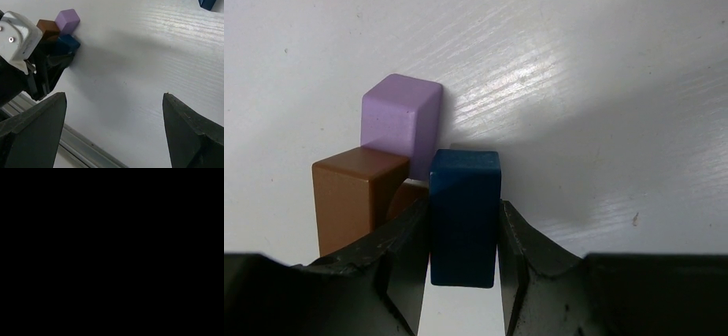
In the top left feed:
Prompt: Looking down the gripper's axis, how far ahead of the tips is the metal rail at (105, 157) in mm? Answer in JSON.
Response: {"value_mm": 58}

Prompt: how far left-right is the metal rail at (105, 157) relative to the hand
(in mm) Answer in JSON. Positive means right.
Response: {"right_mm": -23}

